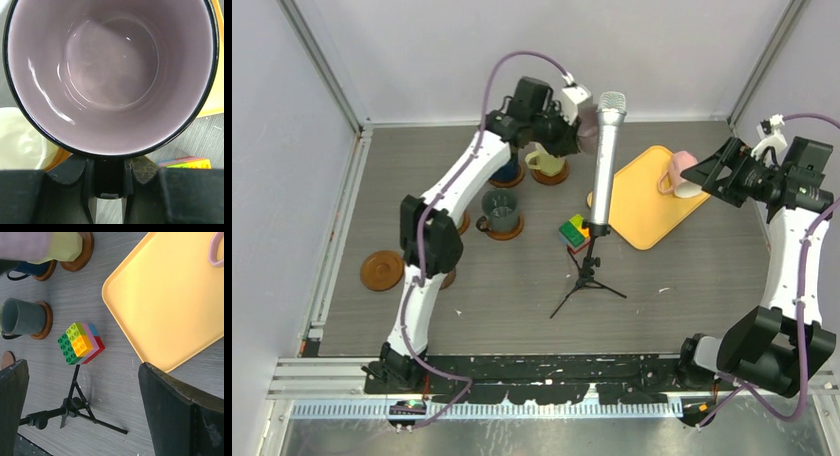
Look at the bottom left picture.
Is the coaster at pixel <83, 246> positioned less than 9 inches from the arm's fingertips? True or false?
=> False.
